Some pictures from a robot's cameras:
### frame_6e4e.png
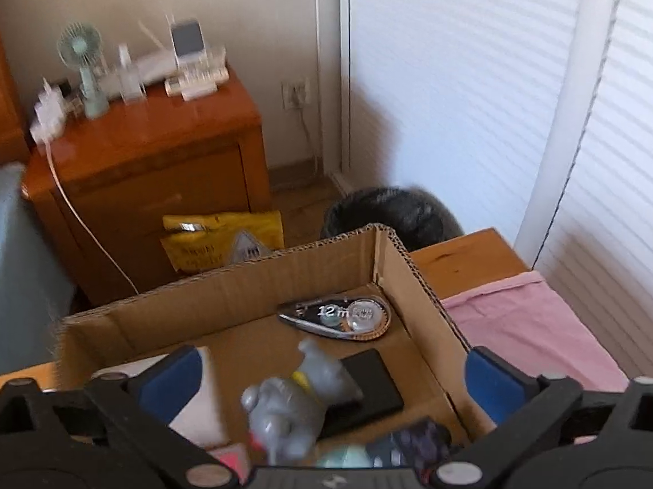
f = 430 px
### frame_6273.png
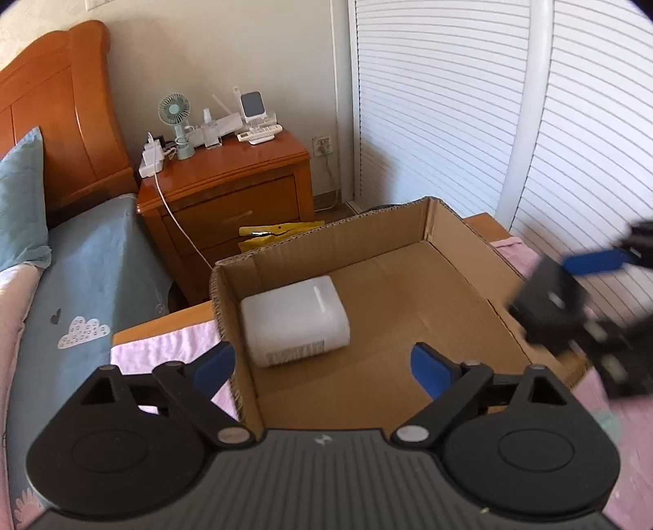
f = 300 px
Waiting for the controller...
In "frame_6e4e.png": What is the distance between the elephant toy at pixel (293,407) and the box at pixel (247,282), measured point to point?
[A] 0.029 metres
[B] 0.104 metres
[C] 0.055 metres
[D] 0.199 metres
[B]
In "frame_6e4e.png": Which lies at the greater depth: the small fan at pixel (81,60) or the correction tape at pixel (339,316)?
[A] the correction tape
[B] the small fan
[B]
